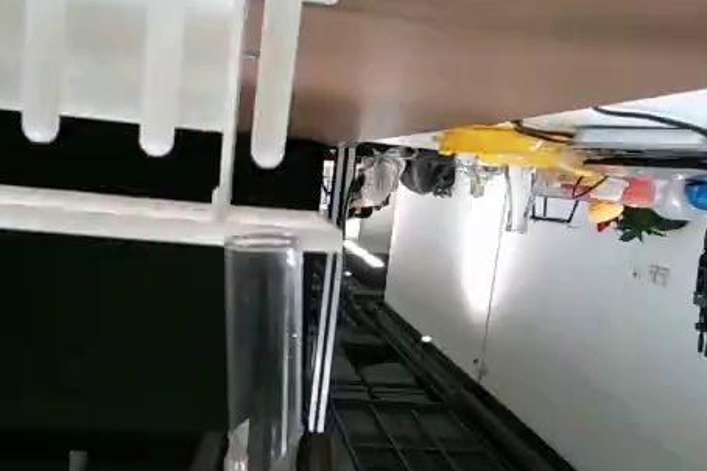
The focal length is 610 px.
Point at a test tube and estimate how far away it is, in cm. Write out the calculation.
Location: (262, 261)
Edge pixels: (230, 434), (300, 434)
Span in pixels = 300 − 230 = 70 px
Actual span ≈ 1.6 cm
Depth = focal length × actual span / span in pixels = 610 × 1.6 / 70 = 13.9 cm
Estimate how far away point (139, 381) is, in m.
1.426
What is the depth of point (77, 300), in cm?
137.5
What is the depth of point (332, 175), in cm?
140.0
